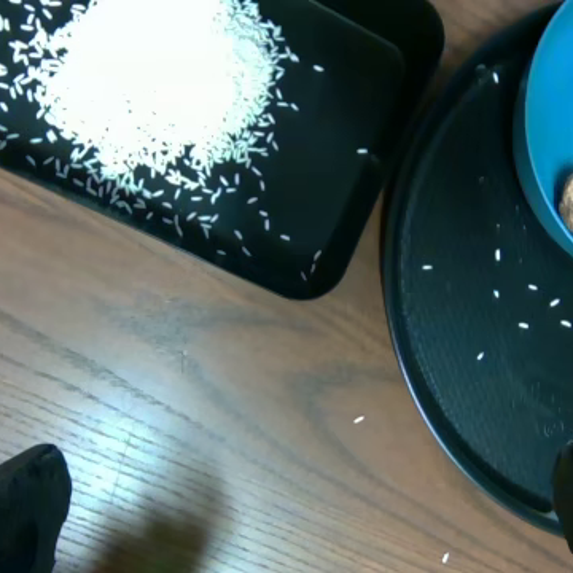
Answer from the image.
Looking down the gripper's axis, the fingertips are behind the round black tray near x=516, y=387 by 201 mm.
Taken left-right from the claw, the round black tray near x=516, y=387 is located 132 mm right.
Moving straight along its axis, the tool tip reaches the level of the shallow black rectangular tray near x=325, y=180 after 243 mm.
